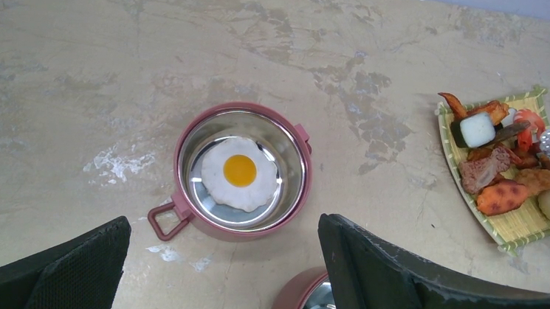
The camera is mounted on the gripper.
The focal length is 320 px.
finger-to-egg bowl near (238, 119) gap:
225mm
the food near (501, 198) along-axis distance ahead of gripper:
161mm
lateral gap from the jaws to the food near (501, 198):
341mm to the right
